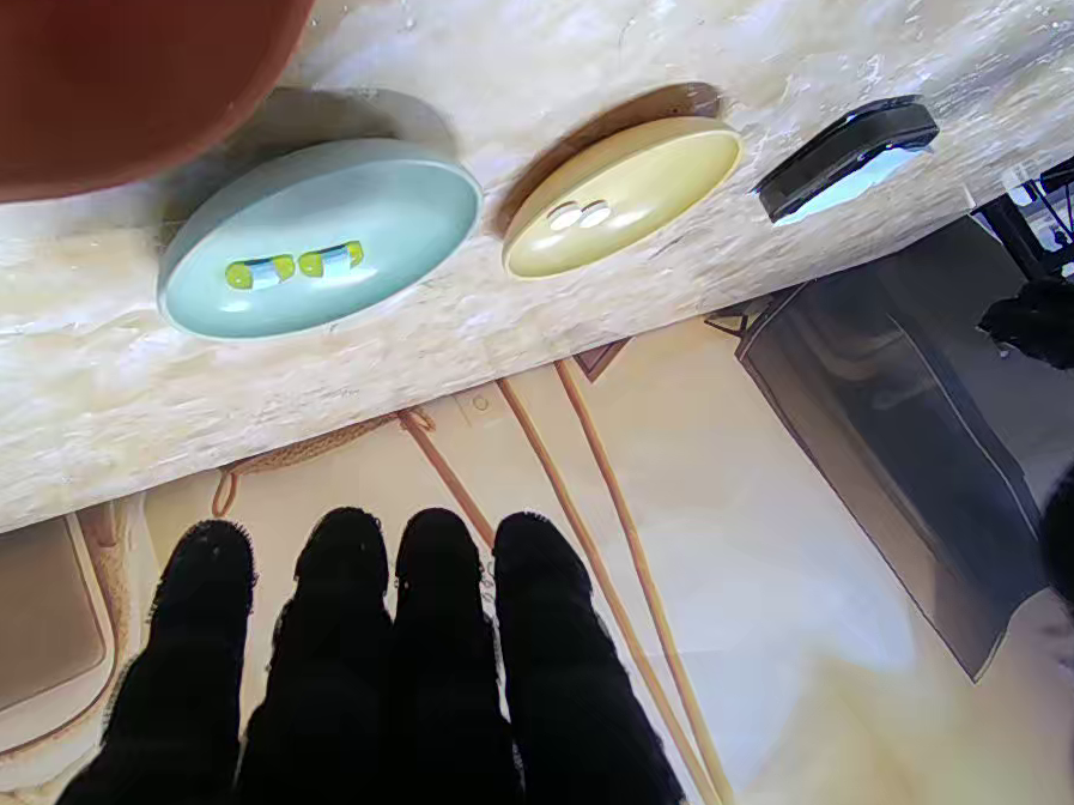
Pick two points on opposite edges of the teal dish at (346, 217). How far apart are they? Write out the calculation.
True size ≈ 9.2 cm
Opposite edges: (158, 297), (469, 176)
Size in pixels = √((469 − 158)² + (297 − 176)²) = 334 px
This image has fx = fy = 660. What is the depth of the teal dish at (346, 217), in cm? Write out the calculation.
Distance = focal length × true size / size in pixels = 660 × 9.2 / 334 = 18.2 cm
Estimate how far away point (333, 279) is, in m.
0.23
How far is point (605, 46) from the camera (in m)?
0.19
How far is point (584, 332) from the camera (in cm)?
57.8
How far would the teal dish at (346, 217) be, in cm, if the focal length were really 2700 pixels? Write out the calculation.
Distance = focal length × true size / size in pixels = 2700 × 9.2 / 334 = 74.4 cm
